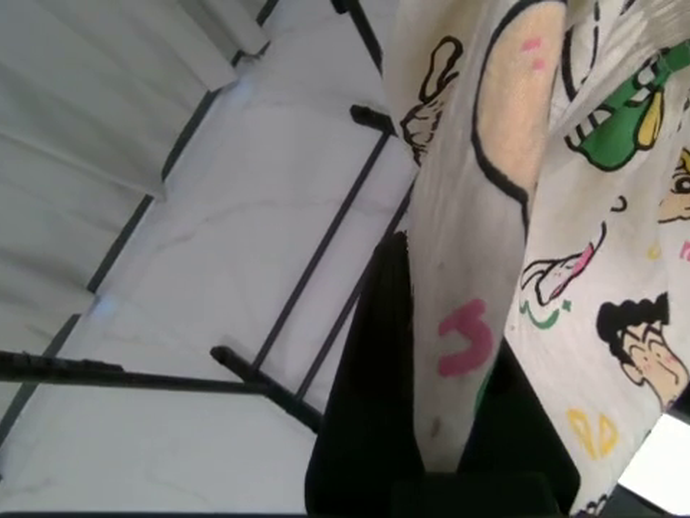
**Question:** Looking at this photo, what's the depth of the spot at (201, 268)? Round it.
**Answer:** About 53 inches from the camera.

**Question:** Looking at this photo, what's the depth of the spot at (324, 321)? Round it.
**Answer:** About 45 inches from the camera.

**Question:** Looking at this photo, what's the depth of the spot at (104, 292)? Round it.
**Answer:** About 57 inches from the camera.

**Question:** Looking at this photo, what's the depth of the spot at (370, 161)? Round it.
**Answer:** About 48 inches from the camera.

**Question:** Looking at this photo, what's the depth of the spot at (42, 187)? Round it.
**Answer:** About 50 inches from the camera.

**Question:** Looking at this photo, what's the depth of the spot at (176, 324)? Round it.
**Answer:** About 52 inches from the camera.

